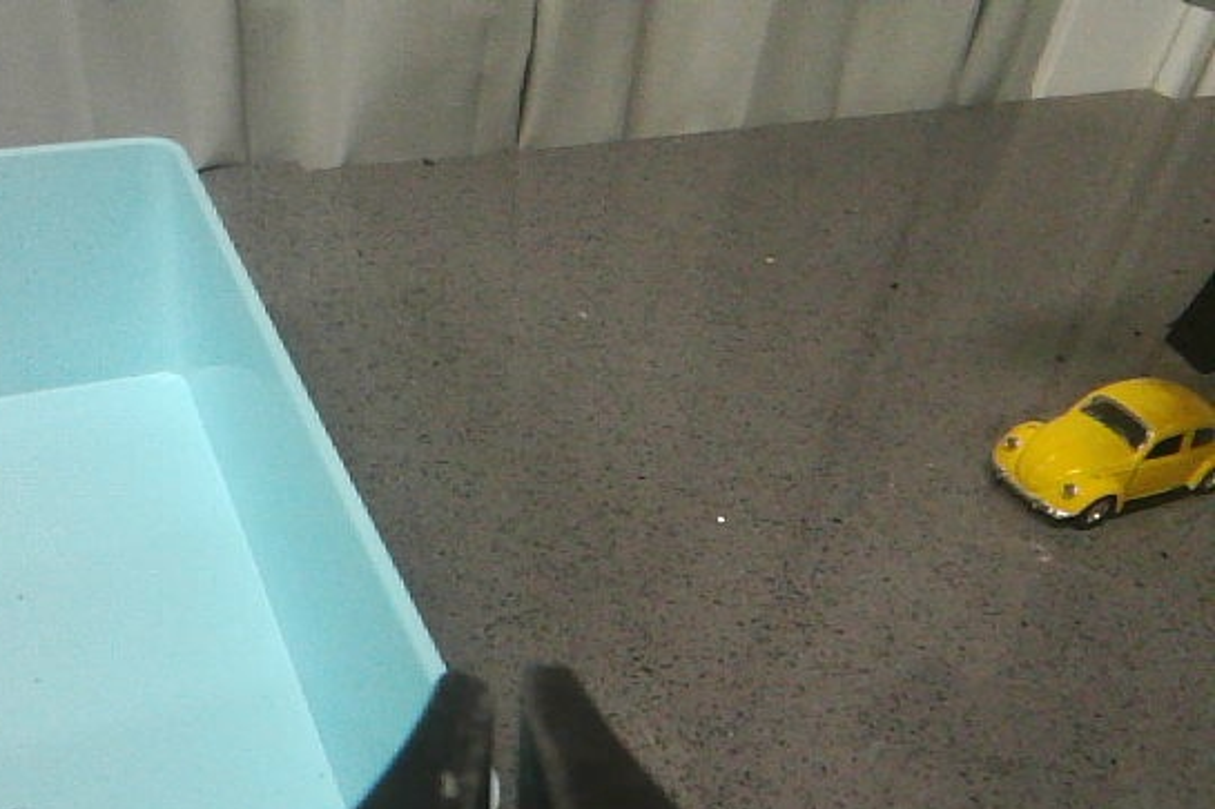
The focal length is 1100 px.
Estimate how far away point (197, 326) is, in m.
0.413
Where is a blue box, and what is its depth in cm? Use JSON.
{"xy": [112, 651], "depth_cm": 35.5}
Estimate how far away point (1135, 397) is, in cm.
45.6
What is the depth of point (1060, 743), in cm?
36.0
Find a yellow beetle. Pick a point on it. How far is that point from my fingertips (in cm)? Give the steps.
Where the fingertips would meet: at (499, 802), depth ≈ 11.6 cm
Yellow beetle: at (1138, 440), depth ≈ 44.2 cm
Ahead = object depth − fingertip depth = 44.2 − 11.6 = 32.6 cm
Right of the fingertips ≈ 25.3 cm
Down from the fingertips ≈ -5.3 cm
Total distance = √(ahead² + right² + down²) = √(32.6² + 25.3² + (-5.3)²) = 41.6 cm
